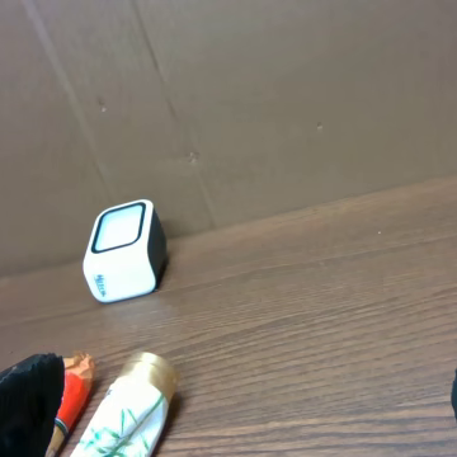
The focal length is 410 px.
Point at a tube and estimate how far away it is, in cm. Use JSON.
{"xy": [122, 433], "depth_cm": 28.3}
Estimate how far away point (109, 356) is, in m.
0.435
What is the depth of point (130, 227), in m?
0.552
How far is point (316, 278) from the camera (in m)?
0.456
